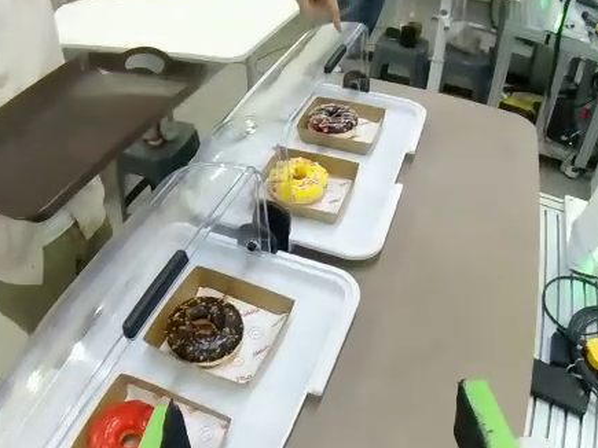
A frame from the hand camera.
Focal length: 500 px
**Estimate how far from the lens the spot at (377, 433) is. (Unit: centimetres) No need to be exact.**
51 centimetres

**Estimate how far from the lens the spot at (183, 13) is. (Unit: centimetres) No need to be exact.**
148 centimetres

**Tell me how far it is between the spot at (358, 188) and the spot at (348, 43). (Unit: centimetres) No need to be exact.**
24 centimetres

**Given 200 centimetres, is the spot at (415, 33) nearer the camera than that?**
no

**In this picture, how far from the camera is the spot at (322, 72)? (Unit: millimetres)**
695 millimetres

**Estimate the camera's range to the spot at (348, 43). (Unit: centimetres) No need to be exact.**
78 centimetres

